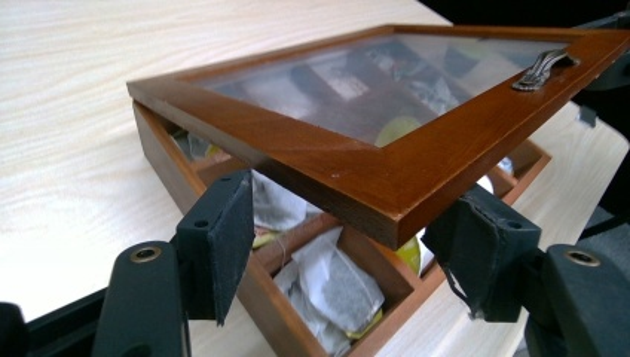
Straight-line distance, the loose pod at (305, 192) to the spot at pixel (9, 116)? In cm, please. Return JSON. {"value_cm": null}
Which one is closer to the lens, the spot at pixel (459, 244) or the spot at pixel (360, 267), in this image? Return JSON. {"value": "spot at pixel (459, 244)"}
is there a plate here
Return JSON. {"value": false}
